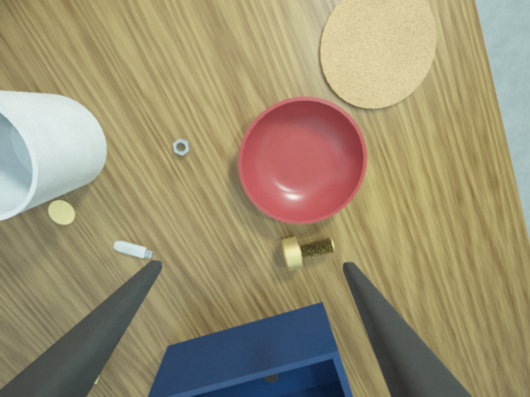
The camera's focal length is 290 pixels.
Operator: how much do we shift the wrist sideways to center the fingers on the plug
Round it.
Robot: It's 5 inches left.
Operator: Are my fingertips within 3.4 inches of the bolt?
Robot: no
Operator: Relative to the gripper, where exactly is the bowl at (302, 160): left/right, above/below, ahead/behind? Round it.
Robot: Head 1 inch right, 1 inch up and 5 inches forward.
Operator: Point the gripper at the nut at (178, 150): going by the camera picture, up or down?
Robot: I'd say up.
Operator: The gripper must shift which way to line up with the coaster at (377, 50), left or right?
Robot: I'd say right.
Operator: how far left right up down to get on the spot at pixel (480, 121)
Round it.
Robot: 8 inches right and 2 inches up in the gripper's frame.
